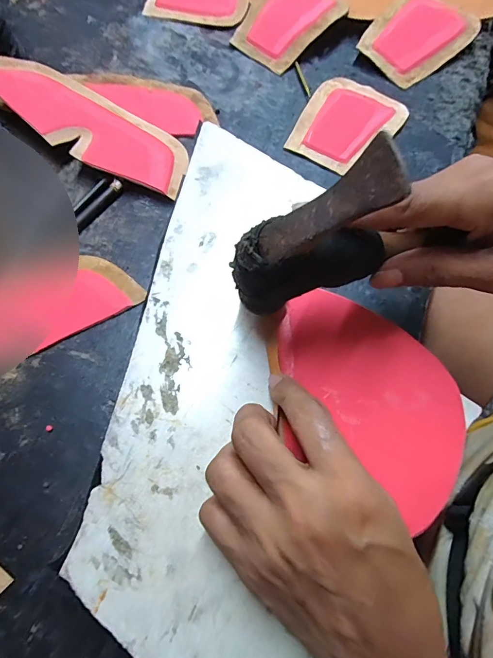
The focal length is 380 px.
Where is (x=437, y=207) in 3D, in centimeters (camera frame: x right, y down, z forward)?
(8.5, -5.3, 17.8)

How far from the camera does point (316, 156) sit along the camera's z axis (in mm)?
332

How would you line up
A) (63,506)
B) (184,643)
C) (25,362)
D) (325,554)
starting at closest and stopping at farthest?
(325,554)
(184,643)
(63,506)
(25,362)

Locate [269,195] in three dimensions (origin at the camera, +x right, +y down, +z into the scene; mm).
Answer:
(16, -97, 288)

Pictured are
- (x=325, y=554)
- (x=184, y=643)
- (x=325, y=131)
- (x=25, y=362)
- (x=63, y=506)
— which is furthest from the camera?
(x=325, y=131)

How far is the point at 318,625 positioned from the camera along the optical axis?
15.2 cm

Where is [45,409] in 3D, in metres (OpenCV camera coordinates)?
(-0.134, 0.054, 0.243)

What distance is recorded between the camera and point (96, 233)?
0.299 metres

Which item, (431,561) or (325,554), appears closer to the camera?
(325,554)

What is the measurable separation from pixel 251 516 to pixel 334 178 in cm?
27.5

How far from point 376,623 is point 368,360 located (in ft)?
0.438

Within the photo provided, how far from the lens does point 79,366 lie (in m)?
0.256

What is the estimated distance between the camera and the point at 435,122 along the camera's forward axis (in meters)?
0.356

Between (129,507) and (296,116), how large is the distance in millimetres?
342

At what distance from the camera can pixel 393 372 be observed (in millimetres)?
233

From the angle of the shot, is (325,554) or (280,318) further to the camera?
(280,318)

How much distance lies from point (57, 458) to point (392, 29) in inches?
18.17

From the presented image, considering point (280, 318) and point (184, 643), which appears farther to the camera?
point (280, 318)

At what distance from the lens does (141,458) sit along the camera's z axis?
0.212 meters

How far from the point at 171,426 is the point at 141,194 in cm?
19.6

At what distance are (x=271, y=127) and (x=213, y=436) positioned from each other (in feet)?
0.909

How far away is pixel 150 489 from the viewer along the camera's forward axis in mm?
205

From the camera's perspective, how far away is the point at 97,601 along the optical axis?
18.5cm
